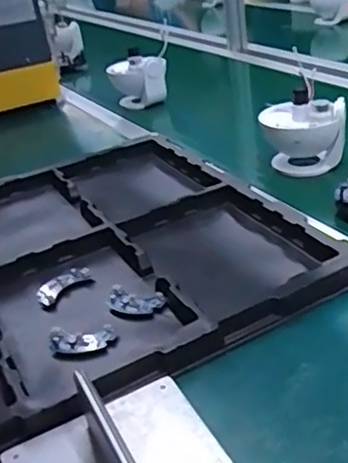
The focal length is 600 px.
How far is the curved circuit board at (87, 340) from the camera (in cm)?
55.9
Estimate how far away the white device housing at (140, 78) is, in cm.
118.6
